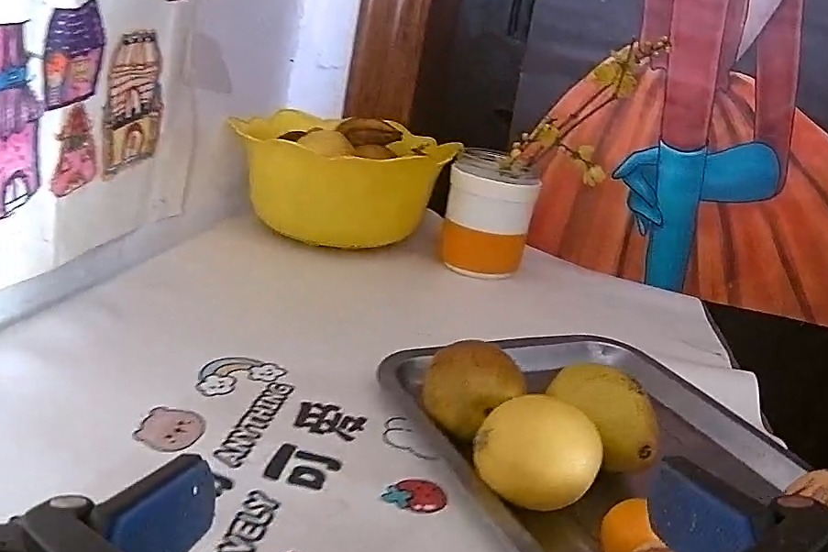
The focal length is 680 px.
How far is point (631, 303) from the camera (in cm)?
62.1
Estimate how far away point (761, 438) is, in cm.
36.5
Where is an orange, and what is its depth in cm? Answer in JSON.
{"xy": [626, 527], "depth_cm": 26.7}
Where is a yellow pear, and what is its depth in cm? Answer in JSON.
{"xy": [540, 453], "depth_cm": 28.8}
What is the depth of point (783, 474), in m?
0.343
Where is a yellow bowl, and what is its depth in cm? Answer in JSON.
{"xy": [321, 201], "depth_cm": 55.9}
